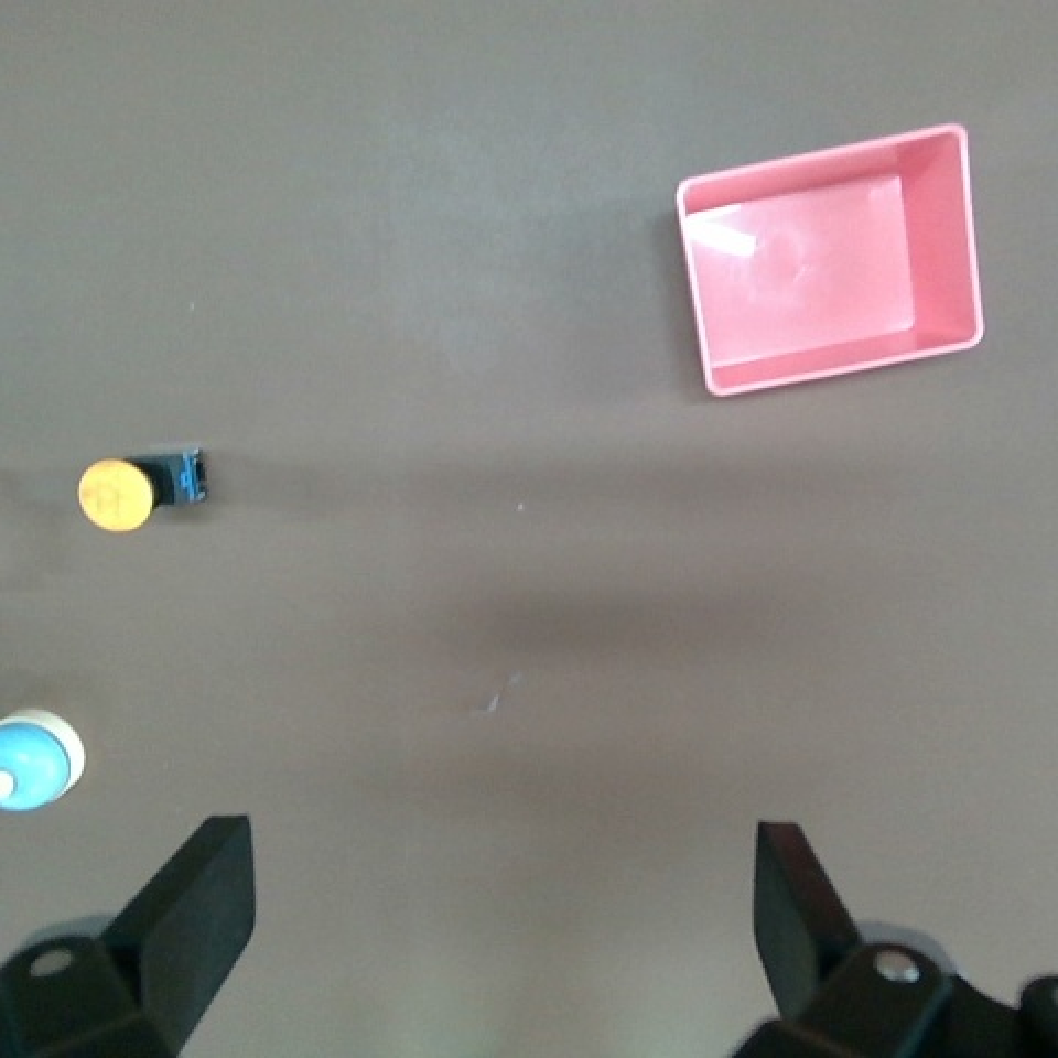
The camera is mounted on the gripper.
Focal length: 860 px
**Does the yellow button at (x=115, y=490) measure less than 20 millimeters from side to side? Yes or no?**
no

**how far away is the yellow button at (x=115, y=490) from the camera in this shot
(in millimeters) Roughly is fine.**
roughly 457 millimeters

